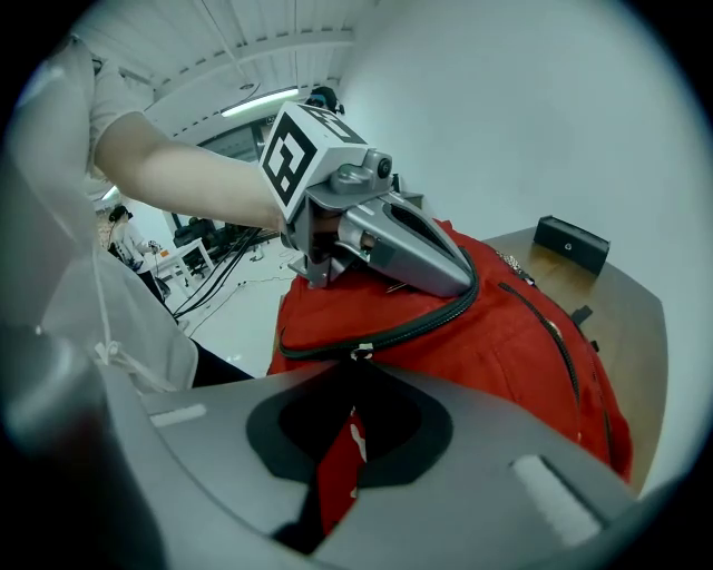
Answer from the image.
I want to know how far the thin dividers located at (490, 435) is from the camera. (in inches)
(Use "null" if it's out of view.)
null
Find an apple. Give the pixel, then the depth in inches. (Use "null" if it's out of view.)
null
